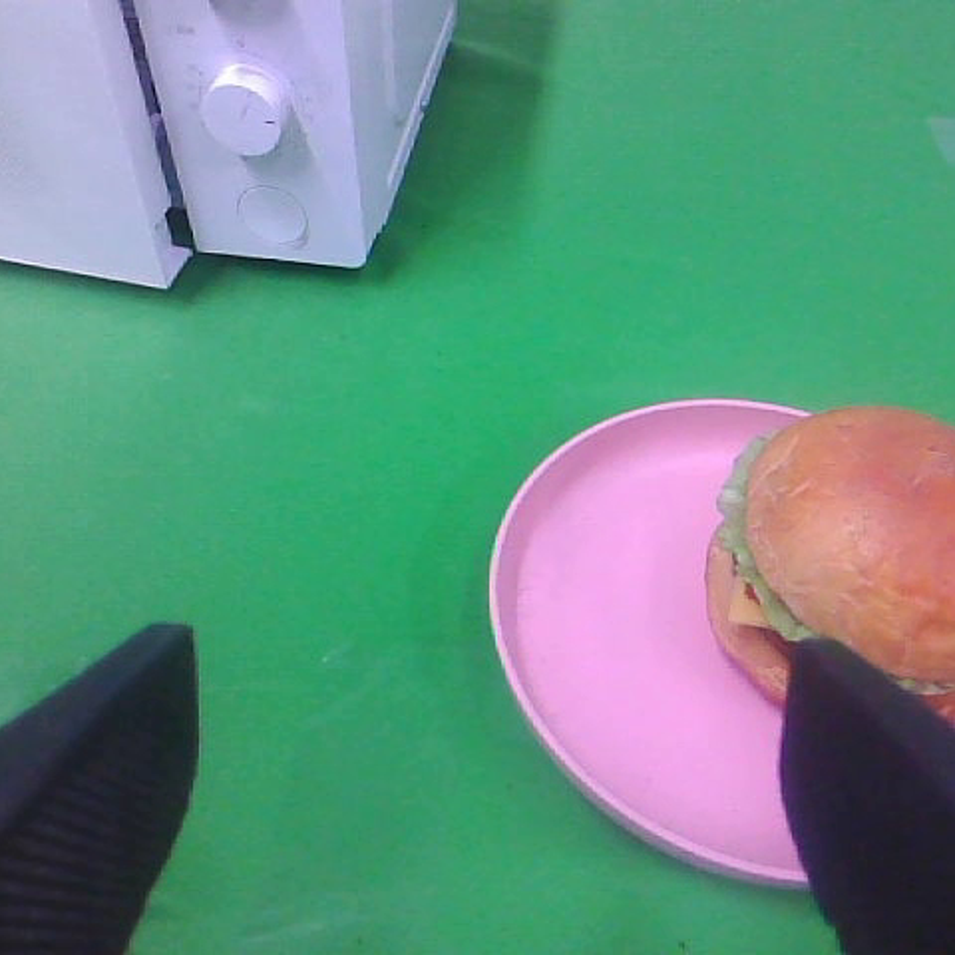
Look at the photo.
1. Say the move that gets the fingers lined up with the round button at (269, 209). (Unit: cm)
10.7 to the left / 0.3 up
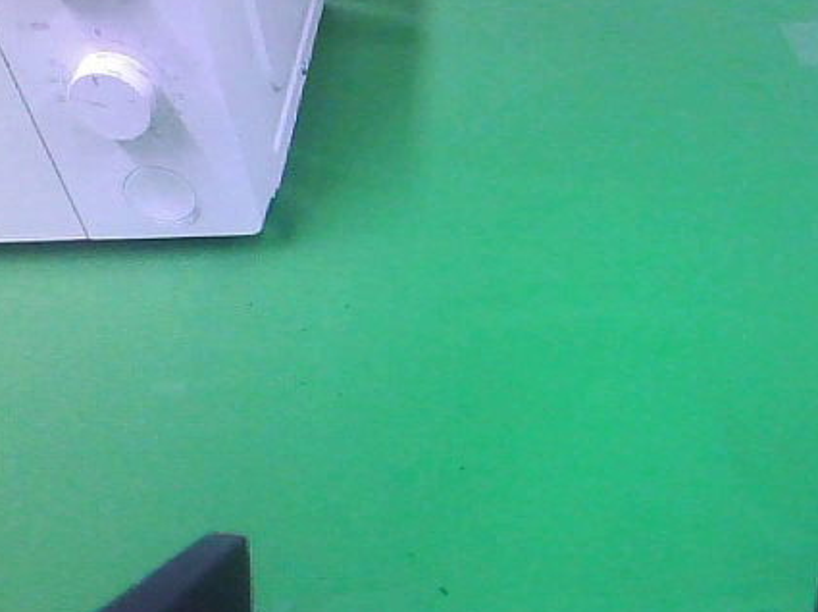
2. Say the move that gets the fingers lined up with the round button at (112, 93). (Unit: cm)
18.3 to the left / 2.9 up
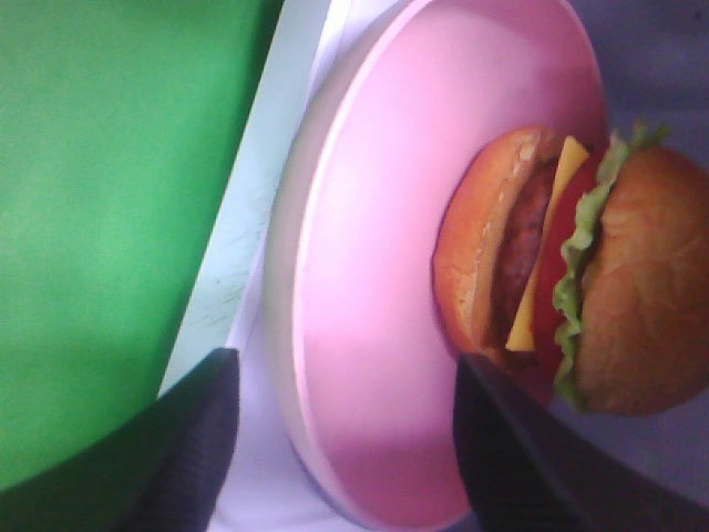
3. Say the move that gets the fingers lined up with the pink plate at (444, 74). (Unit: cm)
3.7 to the right / 5.7 up
